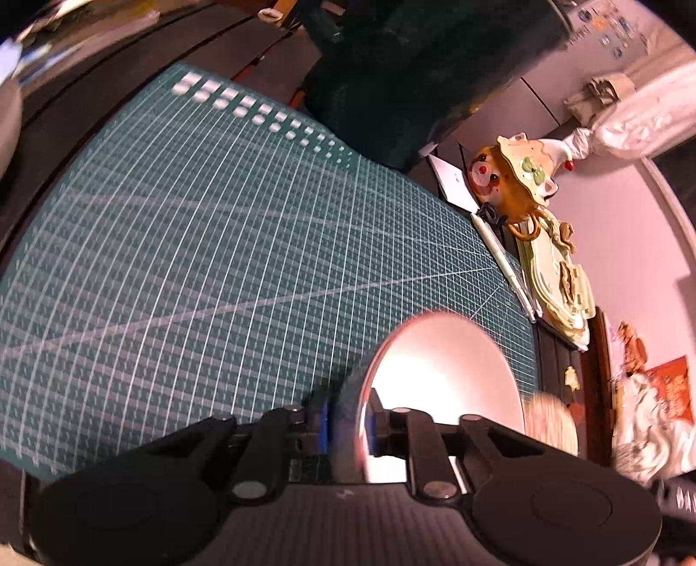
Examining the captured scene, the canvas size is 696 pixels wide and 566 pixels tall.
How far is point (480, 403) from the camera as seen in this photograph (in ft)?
0.556

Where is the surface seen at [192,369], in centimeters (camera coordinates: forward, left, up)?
(13.4, 6.9, -2.3)

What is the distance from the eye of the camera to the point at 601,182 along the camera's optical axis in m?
1.042

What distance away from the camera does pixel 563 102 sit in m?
1.063

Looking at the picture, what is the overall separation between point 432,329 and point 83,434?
17.5 cm

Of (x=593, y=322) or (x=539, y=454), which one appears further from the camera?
(x=593, y=322)

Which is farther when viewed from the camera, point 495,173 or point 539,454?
point 495,173

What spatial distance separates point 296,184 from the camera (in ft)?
0.663

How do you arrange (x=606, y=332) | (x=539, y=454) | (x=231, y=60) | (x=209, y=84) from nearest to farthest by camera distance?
(x=539, y=454) → (x=209, y=84) → (x=231, y=60) → (x=606, y=332)

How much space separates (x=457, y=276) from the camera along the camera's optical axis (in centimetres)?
27.0

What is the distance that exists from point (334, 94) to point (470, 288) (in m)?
0.208

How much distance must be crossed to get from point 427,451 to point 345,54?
0.269 metres

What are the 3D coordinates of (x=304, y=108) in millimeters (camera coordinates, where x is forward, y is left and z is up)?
(239, 35, 185)

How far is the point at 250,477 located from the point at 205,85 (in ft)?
0.858

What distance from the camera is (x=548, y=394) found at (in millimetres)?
318

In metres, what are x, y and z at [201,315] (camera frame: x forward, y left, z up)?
(0.144, 0.068, 0.002)

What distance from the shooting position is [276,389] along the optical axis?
0.506 feet

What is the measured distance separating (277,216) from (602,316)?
88.6cm

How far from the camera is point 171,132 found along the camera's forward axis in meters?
0.159

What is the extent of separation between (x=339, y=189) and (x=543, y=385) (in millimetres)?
305

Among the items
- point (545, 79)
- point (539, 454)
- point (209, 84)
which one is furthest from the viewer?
point (545, 79)

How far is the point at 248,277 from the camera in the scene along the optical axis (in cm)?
16.4

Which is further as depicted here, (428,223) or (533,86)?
(533,86)
